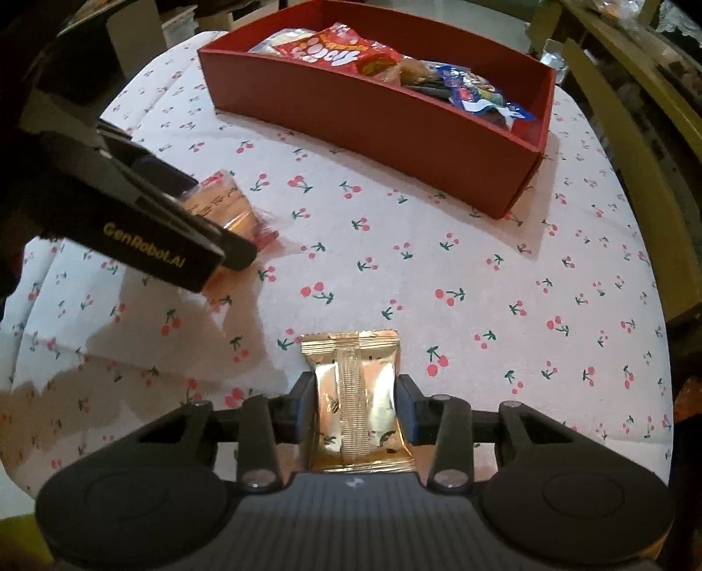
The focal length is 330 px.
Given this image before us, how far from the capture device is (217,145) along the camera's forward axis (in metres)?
0.234

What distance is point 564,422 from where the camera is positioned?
162 mm

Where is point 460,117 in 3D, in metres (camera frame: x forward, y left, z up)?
(0.159, -0.061, 0.109)

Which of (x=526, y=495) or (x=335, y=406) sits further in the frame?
(x=335, y=406)

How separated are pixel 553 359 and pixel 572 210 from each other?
0.142m

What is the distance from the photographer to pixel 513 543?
3.7cm

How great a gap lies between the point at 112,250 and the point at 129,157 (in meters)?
0.104

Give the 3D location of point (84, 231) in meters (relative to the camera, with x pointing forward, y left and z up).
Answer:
(0.072, 0.082, 0.023)

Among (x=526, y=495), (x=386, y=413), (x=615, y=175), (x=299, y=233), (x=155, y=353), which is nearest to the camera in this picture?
(x=526, y=495)

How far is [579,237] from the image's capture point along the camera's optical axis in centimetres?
21.7

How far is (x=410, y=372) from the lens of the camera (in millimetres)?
172

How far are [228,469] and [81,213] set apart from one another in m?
0.140

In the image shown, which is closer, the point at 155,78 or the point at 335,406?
the point at 335,406

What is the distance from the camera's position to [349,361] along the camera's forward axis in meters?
0.149

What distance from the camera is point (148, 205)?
9.1 cm

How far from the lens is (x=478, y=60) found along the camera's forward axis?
0.250 meters

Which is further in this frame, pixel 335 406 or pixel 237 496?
pixel 335 406

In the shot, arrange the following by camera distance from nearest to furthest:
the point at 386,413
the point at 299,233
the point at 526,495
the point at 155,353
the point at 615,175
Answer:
the point at 526,495 → the point at 386,413 → the point at 155,353 → the point at 299,233 → the point at 615,175

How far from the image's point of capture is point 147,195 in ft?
0.337

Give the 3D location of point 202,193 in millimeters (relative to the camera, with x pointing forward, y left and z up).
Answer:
(184, 97, 72)

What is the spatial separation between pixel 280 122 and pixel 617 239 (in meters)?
0.315

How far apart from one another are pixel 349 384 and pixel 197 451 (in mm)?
89

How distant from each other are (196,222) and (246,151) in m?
0.141
